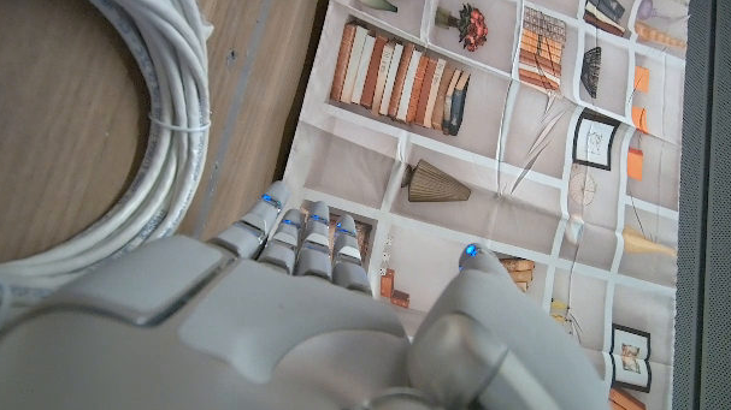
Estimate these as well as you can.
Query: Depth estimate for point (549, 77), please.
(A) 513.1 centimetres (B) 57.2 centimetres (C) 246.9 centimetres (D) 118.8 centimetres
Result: (B) 57.2 centimetres
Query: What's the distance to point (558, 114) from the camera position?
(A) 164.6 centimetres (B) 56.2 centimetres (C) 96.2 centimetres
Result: (B) 56.2 centimetres
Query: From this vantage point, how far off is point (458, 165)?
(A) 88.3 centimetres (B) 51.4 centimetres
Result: (B) 51.4 centimetres
